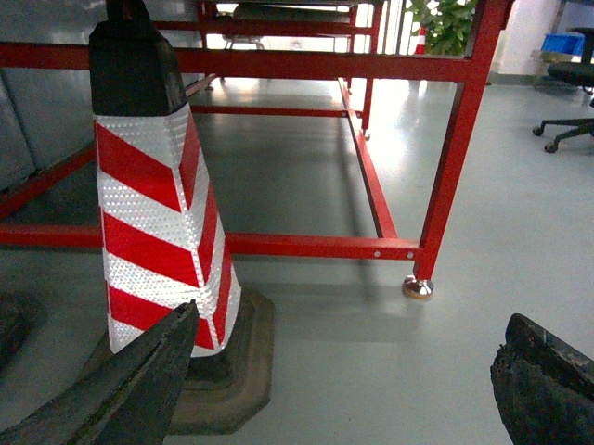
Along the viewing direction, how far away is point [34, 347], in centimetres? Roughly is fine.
About 77 centimetres.
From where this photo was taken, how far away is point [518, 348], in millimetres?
Somewhere near 91 millimetres.
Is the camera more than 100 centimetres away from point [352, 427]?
no
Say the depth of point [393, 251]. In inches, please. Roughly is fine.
35 inches, roughly.
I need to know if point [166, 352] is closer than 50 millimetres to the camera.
no
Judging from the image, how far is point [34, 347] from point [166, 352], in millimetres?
About 891 millimetres.
